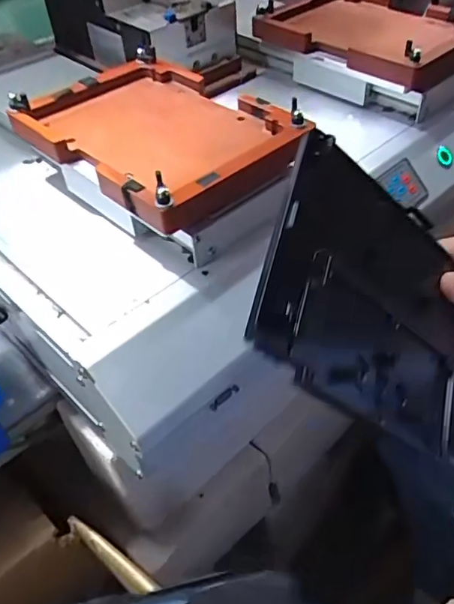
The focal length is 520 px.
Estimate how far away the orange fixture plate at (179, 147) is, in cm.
44.7
